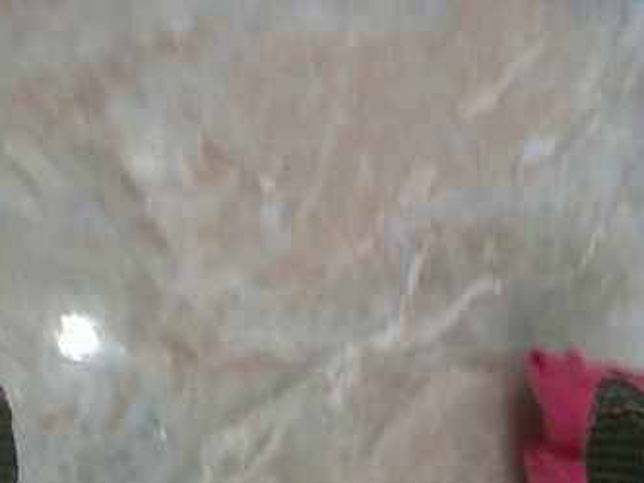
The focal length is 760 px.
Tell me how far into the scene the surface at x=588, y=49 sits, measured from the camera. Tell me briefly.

I'd estimate 16.4in.

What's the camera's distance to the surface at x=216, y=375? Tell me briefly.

Looks like 10.5in.

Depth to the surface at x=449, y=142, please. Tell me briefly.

It's roughly 13.5in from the lens.

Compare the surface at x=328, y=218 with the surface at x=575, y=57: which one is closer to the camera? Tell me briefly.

The surface at x=328, y=218, by the look of it.

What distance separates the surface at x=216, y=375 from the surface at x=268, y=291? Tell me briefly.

Close to 1.4in.

